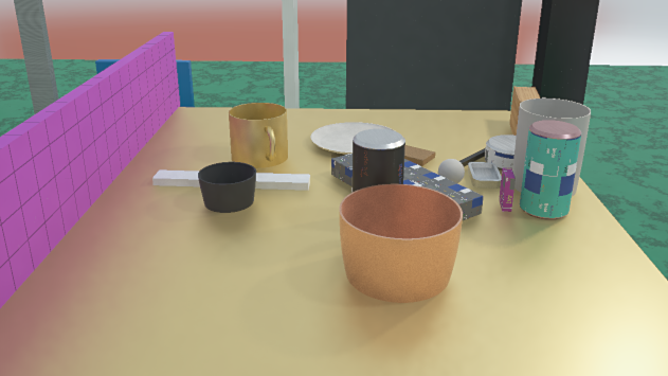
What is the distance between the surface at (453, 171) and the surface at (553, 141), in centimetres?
Approx. 16.7cm
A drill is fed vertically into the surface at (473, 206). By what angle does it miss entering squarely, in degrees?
Approx. 89 deg
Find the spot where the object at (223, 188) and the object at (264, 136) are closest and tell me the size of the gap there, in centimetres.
Approx. 6.9cm
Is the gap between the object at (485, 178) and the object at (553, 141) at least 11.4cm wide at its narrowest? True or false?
False
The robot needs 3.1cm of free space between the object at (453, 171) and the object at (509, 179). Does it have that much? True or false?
True
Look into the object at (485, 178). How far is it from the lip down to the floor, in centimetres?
Approx. 0.8cm
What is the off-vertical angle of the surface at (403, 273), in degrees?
Approx. 6 deg
